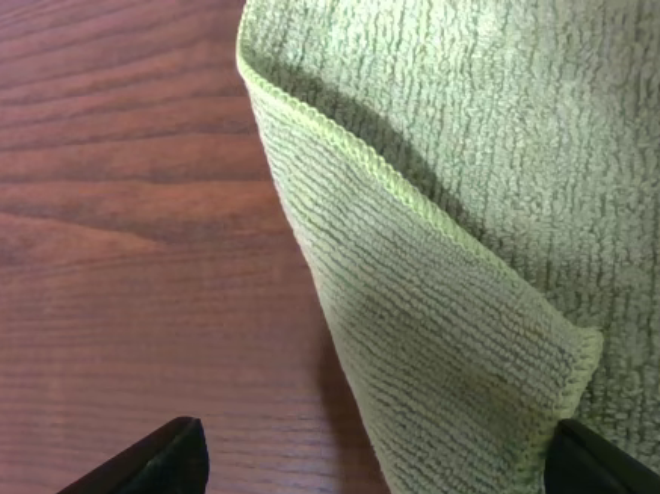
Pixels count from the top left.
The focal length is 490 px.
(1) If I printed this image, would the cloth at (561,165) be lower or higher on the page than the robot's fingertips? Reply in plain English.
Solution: In the image, the cloth at (561,165) appears higher than the robot's fingertips.
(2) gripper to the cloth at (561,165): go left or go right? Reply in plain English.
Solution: Relative to the gripper, the cloth at (561,165) is on the right.
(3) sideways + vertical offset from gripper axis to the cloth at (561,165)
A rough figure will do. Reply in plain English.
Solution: To center the cloth at (561,165) on the tool axis, the gripper moves 0.05 m right and 0.04 m up.
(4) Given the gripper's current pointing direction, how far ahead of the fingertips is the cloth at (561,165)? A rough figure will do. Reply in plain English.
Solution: Along the tool axis, the cloth at (561,165) sits beyond the tool tip by 0.05 m.
